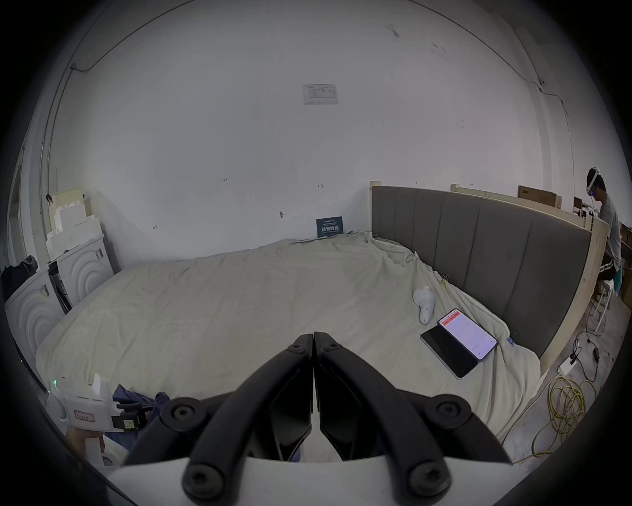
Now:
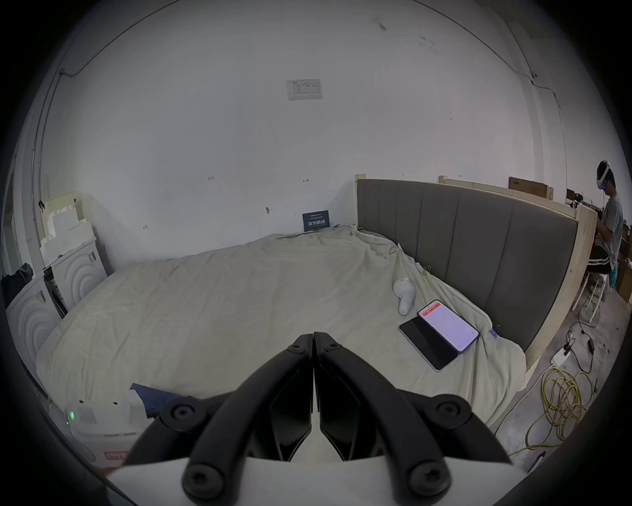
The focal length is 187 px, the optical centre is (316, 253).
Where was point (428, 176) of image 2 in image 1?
[441, 185]
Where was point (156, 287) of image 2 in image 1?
[165, 288]
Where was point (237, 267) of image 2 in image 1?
[250, 271]
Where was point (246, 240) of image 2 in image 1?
[258, 244]
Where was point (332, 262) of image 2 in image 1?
[350, 269]
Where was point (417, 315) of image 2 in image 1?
[437, 324]
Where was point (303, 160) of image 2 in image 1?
[319, 165]
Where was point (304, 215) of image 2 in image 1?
[318, 221]
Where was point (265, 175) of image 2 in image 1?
[279, 179]
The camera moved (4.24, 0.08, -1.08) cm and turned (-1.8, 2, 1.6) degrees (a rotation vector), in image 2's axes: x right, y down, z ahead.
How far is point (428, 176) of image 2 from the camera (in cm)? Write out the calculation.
Match in image 1: (441, 185)
Lens distortion: too large to triangulate
Depth ≈ 130.0 cm
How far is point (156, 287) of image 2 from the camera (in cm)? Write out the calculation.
Match in image 1: (165, 288)
Lens distortion: too large to triangulate
Depth ≈ 68.6 cm
